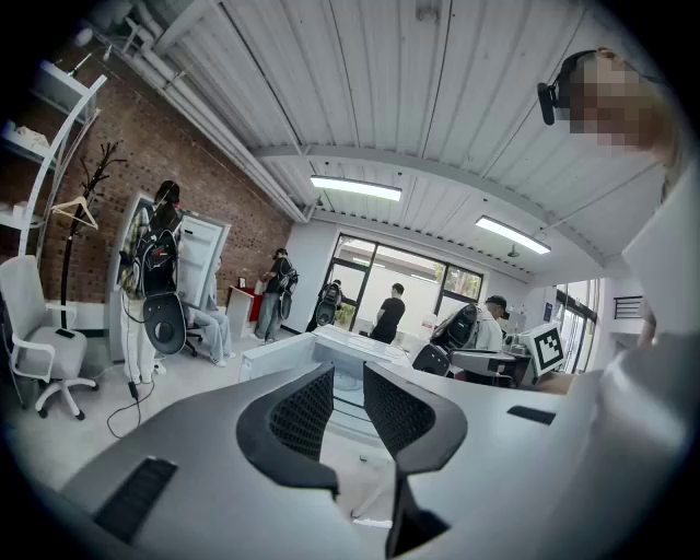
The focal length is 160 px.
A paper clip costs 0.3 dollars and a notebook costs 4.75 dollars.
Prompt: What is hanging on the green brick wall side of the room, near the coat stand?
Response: The brick wall is reddish-brown, not green.

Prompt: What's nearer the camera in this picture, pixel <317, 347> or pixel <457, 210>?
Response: Pixel <317, 347> is the nearer one.

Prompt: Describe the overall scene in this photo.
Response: A wide fisheye view shows a bright indoor room with a white ribbed ceiling, a brick wall on the left and large dark-framed windows at the back. Several people are standing or sitting around the room, some wearing black backpack-like gear. The gripper's black jaws are in the foreground, and a white office chair and a coat stand are on the left.

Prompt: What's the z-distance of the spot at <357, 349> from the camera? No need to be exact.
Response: Its depth is about 0.6 m.

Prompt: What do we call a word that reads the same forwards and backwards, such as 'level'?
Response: A word that reads the same in both directions is called a palindrome.

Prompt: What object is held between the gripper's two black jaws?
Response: Nothing, the jaws are empty.

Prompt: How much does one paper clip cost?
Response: 0.3 dollars

